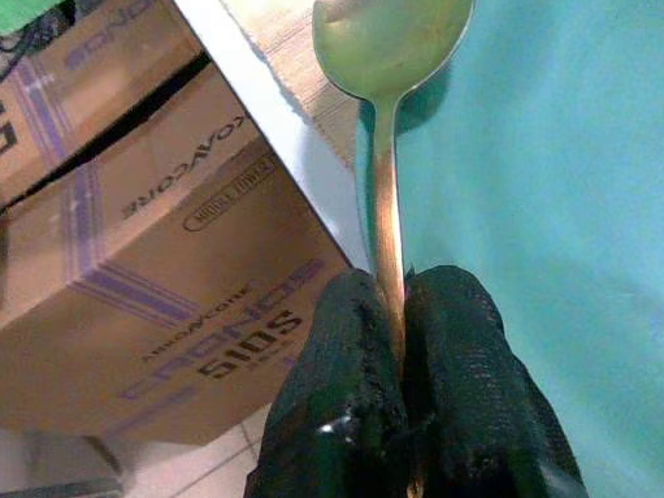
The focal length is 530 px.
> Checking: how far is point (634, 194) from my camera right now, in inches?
4.6 inches, roughly.
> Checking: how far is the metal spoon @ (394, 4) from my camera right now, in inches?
4.9 inches, roughly.
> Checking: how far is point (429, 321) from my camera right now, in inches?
3.1 inches, roughly.
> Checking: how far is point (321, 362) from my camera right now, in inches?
2.7 inches, roughly.
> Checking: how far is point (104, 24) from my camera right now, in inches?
23.9 inches, roughly.
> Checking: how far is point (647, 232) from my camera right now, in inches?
4.4 inches, roughly.
